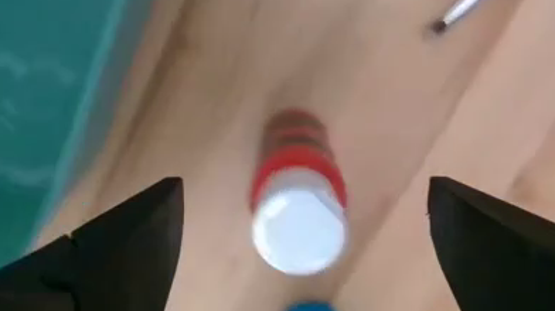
### Camera-wise, the red bottle at (299, 195) or the spot at pixel (473, 269), which is closer?
The spot at pixel (473, 269).

### From the camera's point of view, which is nearer: the spot at pixel (419, 273) or the spot at pixel (29, 297)?
The spot at pixel (29, 297).

### The spot at pixel (336, 24) is how far from the camera? [centimeters] Spell it out.
Twenty-one centimetres.

### What's the z-distance of the spot at pixel (40, 272) from the camera? [centimeters] Spell it out.
Six centimetres.

